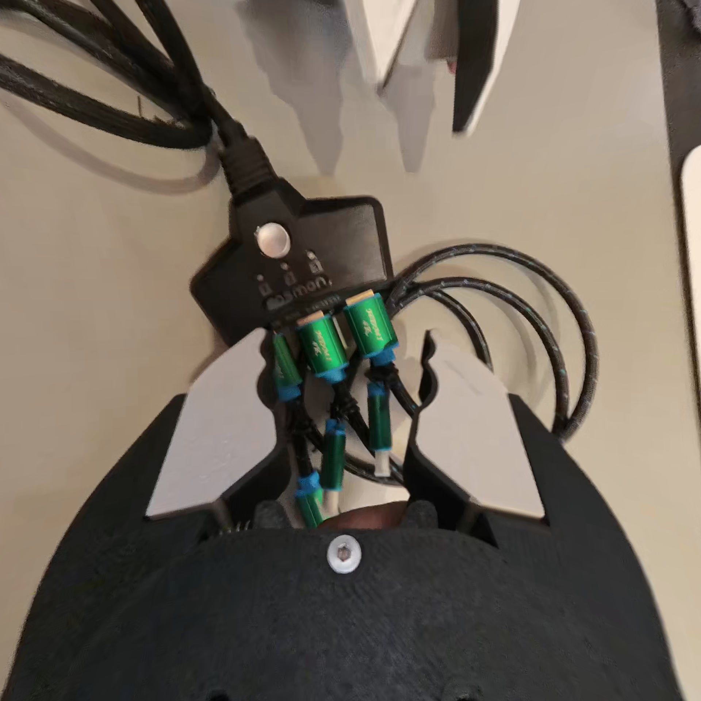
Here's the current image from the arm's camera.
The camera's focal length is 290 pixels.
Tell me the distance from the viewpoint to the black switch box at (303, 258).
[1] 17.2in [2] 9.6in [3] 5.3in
[3] 5.3in

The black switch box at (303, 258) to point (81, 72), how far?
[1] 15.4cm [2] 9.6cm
[1] 15.4cm

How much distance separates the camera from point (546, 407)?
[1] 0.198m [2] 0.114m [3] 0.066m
[1] 0.198m

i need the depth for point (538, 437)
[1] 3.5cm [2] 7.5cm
[2] 7.5cm

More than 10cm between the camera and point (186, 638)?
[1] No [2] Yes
[1] No

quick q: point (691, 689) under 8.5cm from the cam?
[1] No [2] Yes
[1] No

